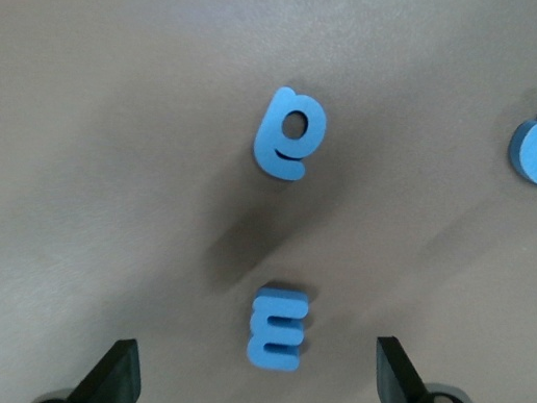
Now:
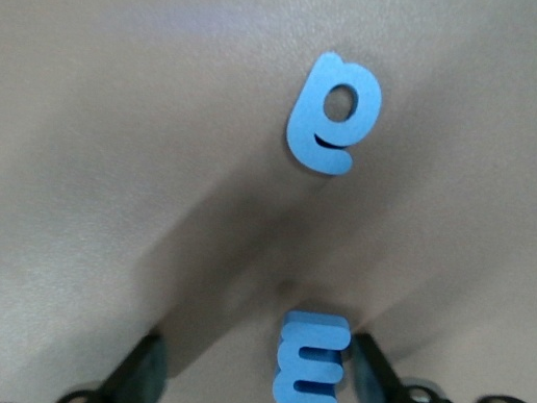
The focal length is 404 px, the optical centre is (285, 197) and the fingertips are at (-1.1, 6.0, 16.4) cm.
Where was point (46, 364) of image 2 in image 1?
[65, 332]
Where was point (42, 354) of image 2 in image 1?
[61, 324]
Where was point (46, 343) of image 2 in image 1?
[64, 315]
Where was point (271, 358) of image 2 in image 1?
[246, 326]
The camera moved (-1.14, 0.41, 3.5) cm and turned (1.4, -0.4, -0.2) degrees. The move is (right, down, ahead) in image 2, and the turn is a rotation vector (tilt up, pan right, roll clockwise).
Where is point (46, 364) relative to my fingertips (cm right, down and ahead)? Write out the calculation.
In image 1: (65, 332)
Lens distortion: small
With the camera's turn undone = (65, 332) rotated by (-1.4, 0.4, 0.2) degrees = (66, 342)
Parallax in y = 342 - 364 = -22 px
Pixels from centre = 342 - 197 = 145 px
Depth = (focal length * move down - pixels from centre * move ahead) / parallax = (404 * 0.41 - 145 * 3.5) / (-22) = (165.64 - 507.5) / (-22) = -341.86 / (-22) = 15.5 cm
Right of the camera ≈ -9.3 cm
Down from the camera ≈ 6.5 cm
Offset = (right, down, depth) - fingertips = (-9.3, 6.5, 15.5) - (-1.1, 6.0, 16.4) = (-8.2, 0.5, -0.9) cm
Between the fingers? no
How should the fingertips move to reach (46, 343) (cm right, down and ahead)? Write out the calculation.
In image 1: (64, 315)
Lens distortion: small
With the camera's turn undone = (64, 315) rotated by (-1.4, 0.4, 0.2) degrees = (66, 325)
Parallax in x = 66 - 46 = 20 px
Pixels from centre = 66 - 285 = -219 px
Depth = (focal length * move right - pixels from centre * move ahead) / parallax = (404 * (-1.14) - (-219) * 3.5) / 20 = (-460.56 - (-766.5)) / 20 = 305.94 / 20 = 15.3 cm
Right of the camera ≈ -9.2 cm
Down from the camera ≈ 5.6 cm
Offset = (right, down, depth) - fingertips = (-9.2, 5.6, 15.3) - (-1.1, 6.0, 16.4) = (-8.1, -0.4, -1.1) cm
Between the fingers? no
